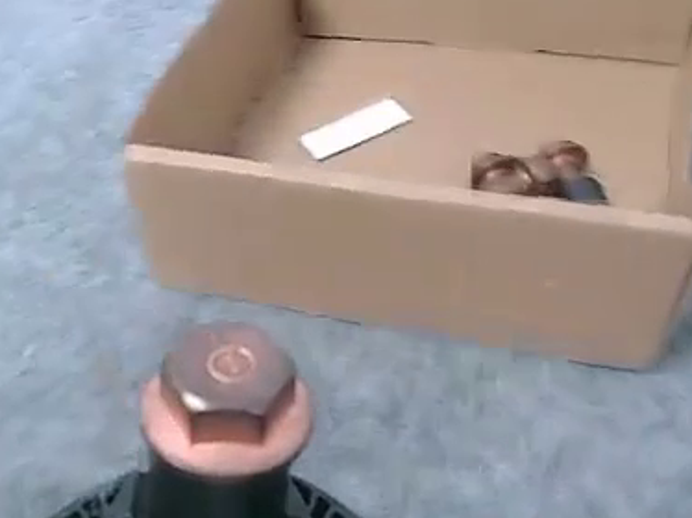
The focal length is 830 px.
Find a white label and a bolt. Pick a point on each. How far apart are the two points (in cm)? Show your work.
White label: at (383, 115), depth ≈ 38.3 cm
Bolt: at (228, 380), depth ≈ 10.9 cm
Difference in the image plane ≈ 12.7 cm
Depth difference = 38.3 - 10.9 = 27.4 cm
Distance = sqrt(difference in the image plane^2 + depth difference^2) = sqrt(12.7^2 + 27.4^2) = 30.2 cm
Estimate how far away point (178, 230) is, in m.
0.31
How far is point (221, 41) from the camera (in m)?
0.35
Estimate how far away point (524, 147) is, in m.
0.36
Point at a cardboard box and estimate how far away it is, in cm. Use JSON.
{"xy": [520, 28], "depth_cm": 39.6}
